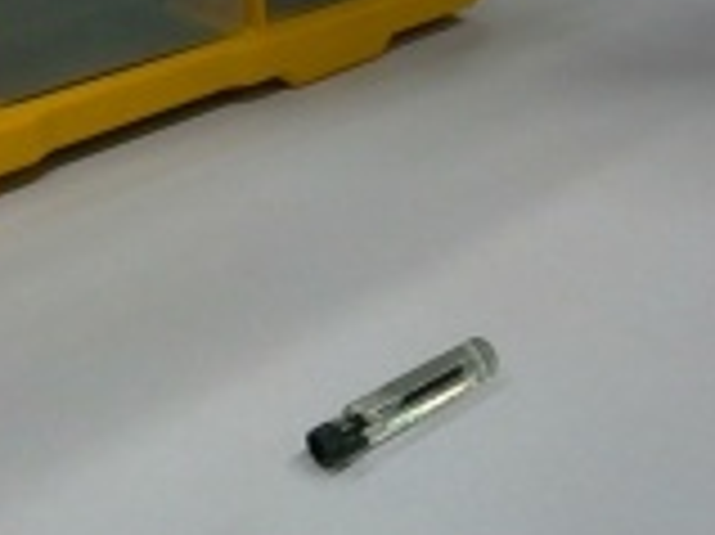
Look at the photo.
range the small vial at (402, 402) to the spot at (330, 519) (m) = 0.03
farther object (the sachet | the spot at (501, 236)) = Not visible.
